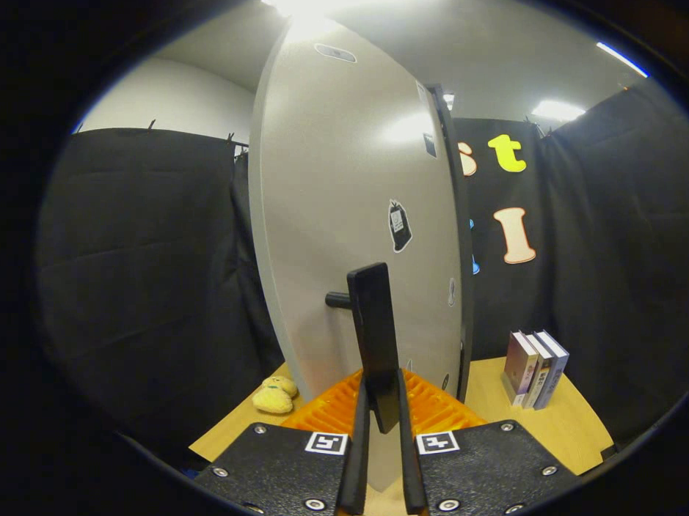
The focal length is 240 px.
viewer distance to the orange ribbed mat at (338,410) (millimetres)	95
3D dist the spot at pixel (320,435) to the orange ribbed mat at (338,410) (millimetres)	31
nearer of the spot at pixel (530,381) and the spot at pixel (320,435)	spot at pixel (320,435)
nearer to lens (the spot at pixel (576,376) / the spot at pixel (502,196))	spot at pixel (576,376)
